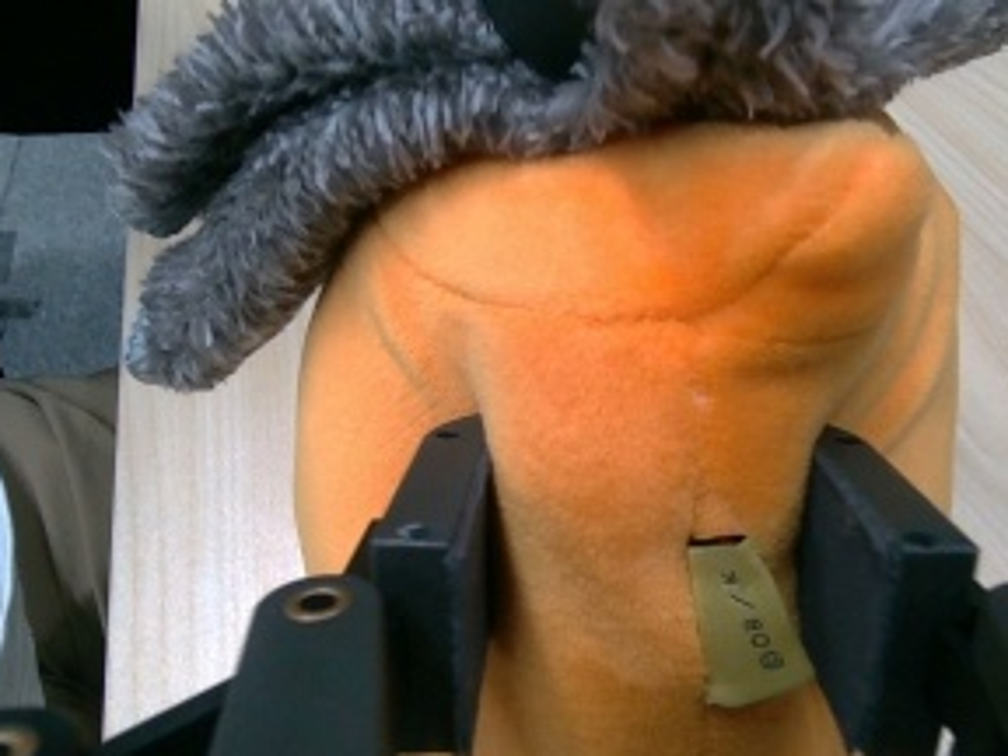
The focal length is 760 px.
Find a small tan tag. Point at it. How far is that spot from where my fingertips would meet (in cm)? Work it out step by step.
Where the fingertips would meet: pixel (623, 464), depth ≈ 11.2 cm
Small tan tag: pixel (740, 617), depth ≈ 8.0 cm
Ahead = object depth - fingertip depth = 8.0 - 11.2 = -3.2 cm
Right of the fingertips ≈ 1.0 cm
Down from the fingertips ≈ 1.4 cm
Total distance = √(ahead² + right² + down²) = √((-3.2)² + 1.0² + 1.4²) = 3.6 cm
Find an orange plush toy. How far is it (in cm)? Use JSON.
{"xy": [645, 435], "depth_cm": 7.6}
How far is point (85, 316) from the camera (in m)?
1.186
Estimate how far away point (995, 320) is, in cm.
24.5
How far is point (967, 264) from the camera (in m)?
0.262
